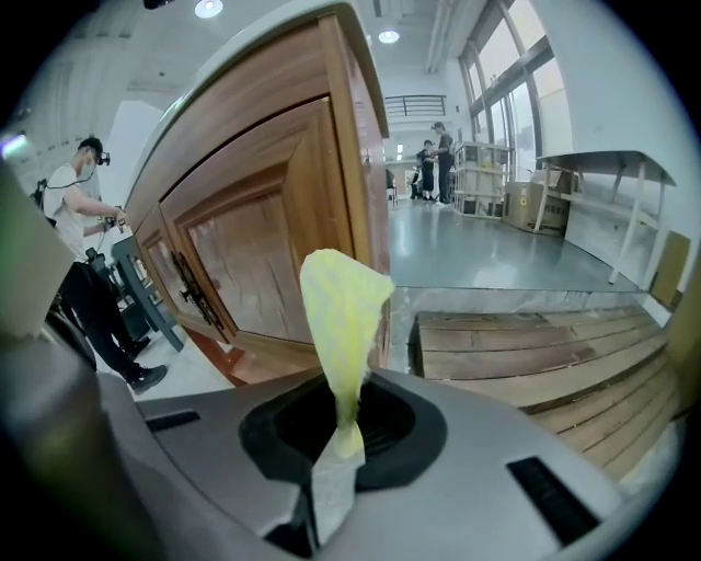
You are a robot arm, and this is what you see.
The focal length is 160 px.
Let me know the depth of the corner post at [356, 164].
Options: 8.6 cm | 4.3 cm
8.6 cm
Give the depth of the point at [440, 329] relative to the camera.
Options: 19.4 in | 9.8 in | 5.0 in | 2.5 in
19.4 in
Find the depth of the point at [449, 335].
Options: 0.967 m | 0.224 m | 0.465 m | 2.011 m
0.465 m
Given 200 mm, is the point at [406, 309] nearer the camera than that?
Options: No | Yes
No
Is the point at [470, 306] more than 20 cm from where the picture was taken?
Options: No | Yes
Yes
